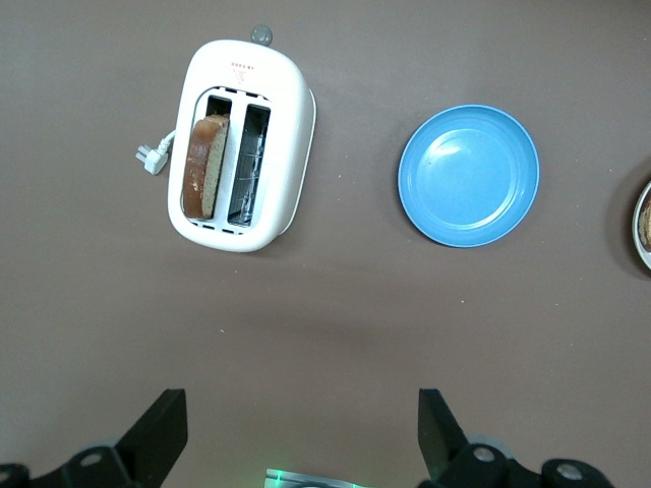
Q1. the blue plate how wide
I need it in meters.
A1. 0.195 meters

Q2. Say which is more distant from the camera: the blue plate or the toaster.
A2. the blue plate

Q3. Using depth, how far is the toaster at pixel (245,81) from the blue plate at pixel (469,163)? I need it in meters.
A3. 0.330 meters

